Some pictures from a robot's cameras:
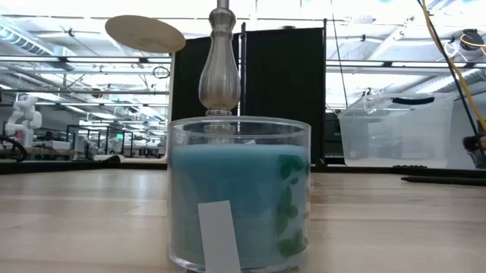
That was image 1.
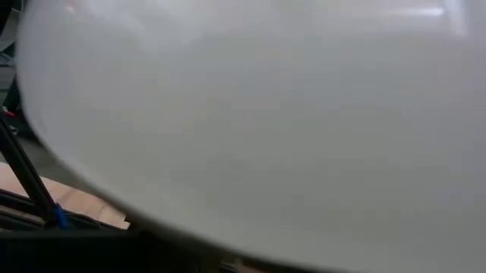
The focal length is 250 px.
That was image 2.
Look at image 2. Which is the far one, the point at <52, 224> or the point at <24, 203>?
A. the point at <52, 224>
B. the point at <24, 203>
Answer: B.
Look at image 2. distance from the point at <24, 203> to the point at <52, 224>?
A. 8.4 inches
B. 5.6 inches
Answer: B.
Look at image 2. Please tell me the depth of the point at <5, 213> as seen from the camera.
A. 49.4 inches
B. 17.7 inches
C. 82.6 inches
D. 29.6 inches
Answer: B.
